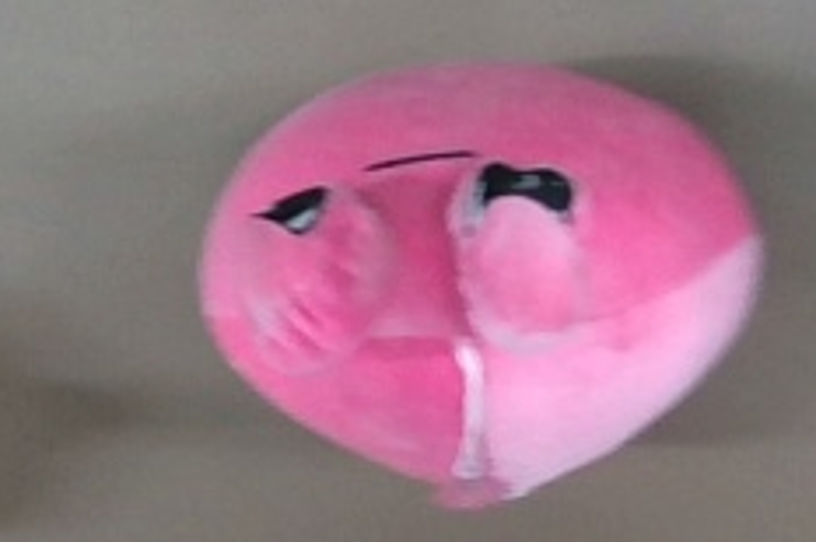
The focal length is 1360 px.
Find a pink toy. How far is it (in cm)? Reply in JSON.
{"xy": [474, 267], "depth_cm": 36.1}
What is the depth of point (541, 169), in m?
0.38
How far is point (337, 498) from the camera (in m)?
0.60
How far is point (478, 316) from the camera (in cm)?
37.0
